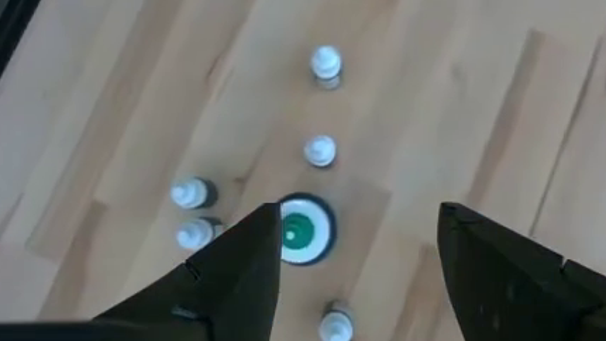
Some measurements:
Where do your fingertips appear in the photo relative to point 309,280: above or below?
above
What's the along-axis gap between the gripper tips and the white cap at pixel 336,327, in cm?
~10 cm
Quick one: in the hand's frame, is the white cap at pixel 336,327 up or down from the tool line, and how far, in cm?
down by 12 cm
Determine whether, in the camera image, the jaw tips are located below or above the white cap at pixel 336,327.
above
